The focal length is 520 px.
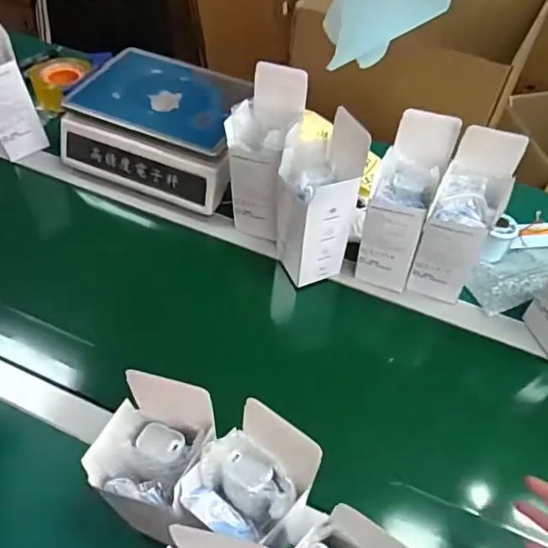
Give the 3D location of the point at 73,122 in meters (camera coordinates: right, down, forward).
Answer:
(-0.314, -0.237, 0.820)

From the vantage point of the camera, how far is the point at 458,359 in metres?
1.01

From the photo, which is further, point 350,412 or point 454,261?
point 350,412

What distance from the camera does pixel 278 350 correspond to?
81.1 cm

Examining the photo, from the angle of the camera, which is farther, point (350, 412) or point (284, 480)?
point (350, 412)

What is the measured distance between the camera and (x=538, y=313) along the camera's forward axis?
69.9 cm

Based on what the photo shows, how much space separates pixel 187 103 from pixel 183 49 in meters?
0.72

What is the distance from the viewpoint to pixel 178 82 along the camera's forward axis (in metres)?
0.85

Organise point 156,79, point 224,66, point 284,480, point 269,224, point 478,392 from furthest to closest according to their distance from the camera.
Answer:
point 224,66 → point 478,392 → point 156,79 → point 269,224 → point 284,480

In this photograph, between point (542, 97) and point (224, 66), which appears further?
point (542, 97)

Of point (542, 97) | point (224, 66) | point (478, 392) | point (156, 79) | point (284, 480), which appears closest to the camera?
point (284, 480)

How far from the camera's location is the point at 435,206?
2.083 feet

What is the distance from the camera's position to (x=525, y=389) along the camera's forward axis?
93.7 cm

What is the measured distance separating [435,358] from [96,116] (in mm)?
751

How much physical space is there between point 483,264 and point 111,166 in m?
0.59

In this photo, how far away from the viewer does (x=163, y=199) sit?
82.1 cm

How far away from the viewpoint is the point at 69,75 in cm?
99.0

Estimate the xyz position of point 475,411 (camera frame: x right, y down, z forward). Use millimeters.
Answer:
(392, 267, 1020)

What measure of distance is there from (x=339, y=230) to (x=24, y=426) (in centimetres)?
46.4

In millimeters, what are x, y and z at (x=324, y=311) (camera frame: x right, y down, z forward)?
(77, 57, 799)

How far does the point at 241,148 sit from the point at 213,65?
877mm

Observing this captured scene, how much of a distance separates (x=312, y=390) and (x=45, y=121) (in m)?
0.67

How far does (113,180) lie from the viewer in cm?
84.2
